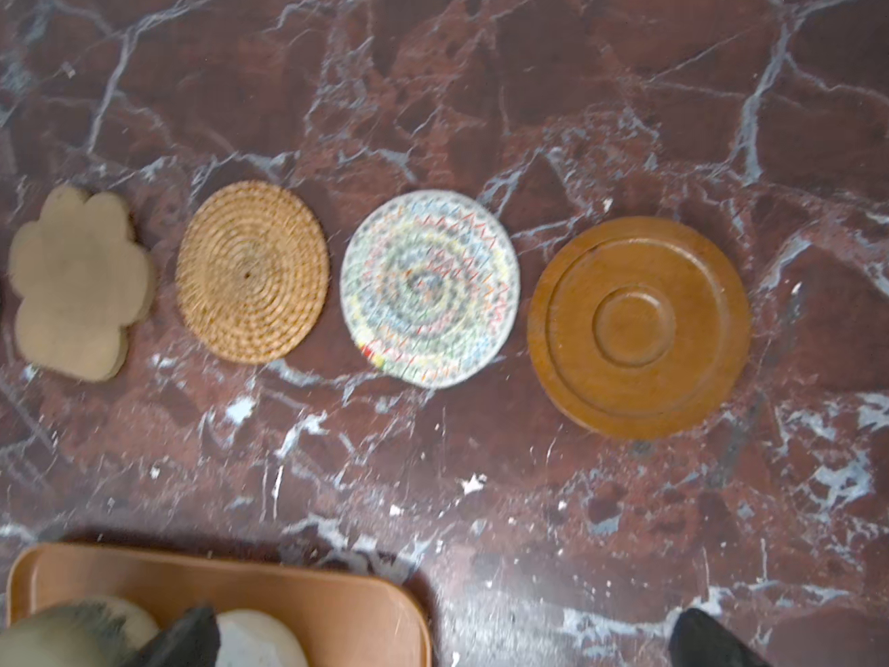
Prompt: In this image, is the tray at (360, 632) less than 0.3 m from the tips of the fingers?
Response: yes

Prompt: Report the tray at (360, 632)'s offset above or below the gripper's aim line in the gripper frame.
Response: 0.176 m down

